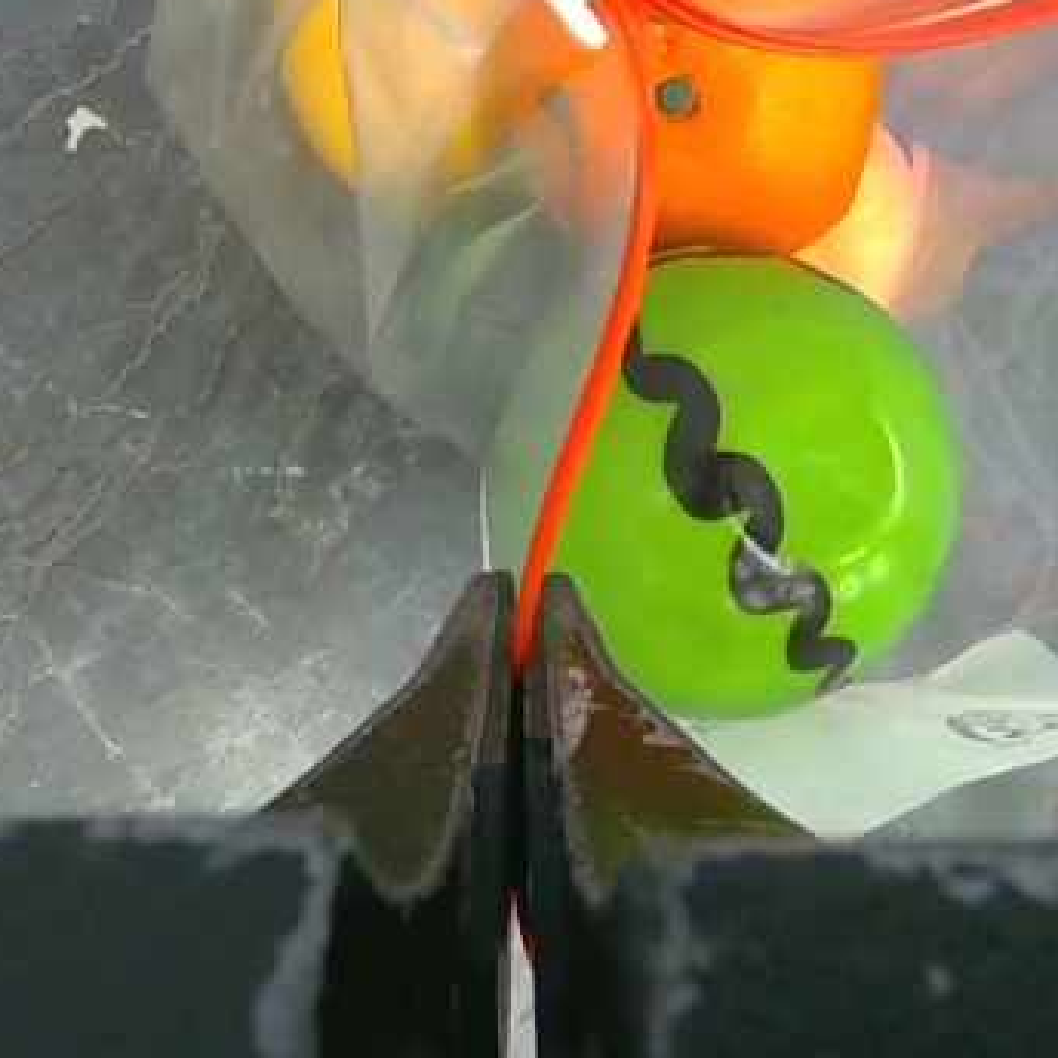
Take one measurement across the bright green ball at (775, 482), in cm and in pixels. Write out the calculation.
True size ≈ 7.4 cm
Edges: (696, 713), (843, 286)
Size in the image = √((843 - 696)² + (713 - 286)²) = 452 px
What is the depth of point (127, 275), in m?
0.27
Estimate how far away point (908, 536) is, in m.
0.19
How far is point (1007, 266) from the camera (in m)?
0.44
